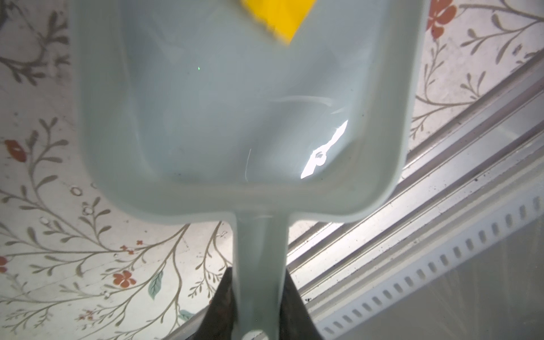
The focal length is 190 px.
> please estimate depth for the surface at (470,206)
145 mm
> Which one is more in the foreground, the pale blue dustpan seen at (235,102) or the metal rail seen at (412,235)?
the pale blue dustpan
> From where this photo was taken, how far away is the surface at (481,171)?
136 mm
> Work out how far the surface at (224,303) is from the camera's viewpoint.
70 mm
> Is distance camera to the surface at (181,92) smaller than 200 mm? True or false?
true
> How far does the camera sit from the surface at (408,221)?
149 mm
